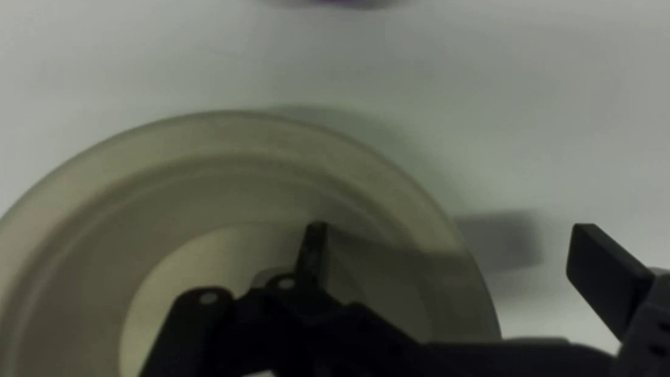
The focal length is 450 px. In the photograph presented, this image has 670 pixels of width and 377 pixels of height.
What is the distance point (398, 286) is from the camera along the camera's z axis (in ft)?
0.509

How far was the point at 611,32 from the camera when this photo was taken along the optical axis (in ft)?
0.574

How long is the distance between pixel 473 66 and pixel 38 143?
16.2cm

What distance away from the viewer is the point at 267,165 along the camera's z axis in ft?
0.478

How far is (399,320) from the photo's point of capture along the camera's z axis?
159mm

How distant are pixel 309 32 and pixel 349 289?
0.097 metres

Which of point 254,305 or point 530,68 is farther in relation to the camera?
point 530,68

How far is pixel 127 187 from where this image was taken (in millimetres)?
142

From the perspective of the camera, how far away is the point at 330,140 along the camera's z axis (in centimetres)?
14.3

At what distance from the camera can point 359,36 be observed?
171mm

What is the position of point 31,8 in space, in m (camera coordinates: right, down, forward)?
(-0.108, -0.065, 0.166)

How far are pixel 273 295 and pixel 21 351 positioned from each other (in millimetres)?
89

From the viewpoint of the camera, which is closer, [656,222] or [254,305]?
[254,305]

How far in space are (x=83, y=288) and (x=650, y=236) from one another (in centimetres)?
20.9

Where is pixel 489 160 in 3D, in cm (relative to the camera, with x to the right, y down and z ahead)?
(6.0, -1.1, 17.1)

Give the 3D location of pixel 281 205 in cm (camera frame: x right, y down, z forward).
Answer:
(-1.8, 0.6, 15.8)

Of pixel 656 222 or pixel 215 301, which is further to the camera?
pixel 656 222

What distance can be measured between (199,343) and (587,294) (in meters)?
0.120

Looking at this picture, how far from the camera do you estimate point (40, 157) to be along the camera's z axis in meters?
0.164

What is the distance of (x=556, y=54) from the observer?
0.174 metres

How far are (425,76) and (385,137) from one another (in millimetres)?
29
